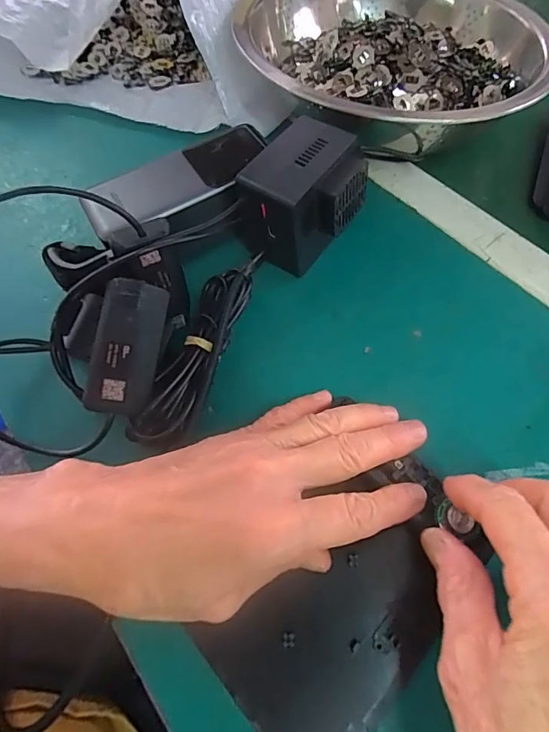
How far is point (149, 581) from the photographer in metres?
0.197

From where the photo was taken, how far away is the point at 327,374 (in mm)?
276

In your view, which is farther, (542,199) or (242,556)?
(542,199)

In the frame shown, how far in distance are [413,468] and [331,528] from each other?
6.2 cm

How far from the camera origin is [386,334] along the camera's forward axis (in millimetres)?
285

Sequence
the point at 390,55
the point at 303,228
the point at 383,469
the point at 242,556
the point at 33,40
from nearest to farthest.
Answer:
1. the point at 242,556
2. the point at 383,469
3. the point at 303,228
4. the point at 390,55
5. the point at 33,40

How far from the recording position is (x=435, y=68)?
1.038 feet

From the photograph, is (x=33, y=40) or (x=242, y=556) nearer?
(x=242, y=556)

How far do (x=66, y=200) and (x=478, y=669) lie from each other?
388 mm

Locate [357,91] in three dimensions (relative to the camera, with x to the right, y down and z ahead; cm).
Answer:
(6.4, -20.9, 31.0)

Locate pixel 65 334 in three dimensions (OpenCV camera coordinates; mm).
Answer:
(-117, -23, 286)

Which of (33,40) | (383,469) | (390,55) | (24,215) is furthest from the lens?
(33,40)

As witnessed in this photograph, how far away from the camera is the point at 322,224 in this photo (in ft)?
0.949

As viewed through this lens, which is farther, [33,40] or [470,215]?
[33,40]

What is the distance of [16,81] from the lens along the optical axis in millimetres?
459

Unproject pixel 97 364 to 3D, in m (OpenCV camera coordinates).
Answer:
(-0.087, -0.005, 0.252)

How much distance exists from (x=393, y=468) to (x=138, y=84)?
0.429m

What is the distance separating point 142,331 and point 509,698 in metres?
0.207

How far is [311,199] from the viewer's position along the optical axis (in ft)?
0.851

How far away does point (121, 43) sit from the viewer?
460mm

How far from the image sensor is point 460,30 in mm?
382

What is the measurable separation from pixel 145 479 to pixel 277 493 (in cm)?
5.8

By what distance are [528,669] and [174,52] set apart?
547 millimetres
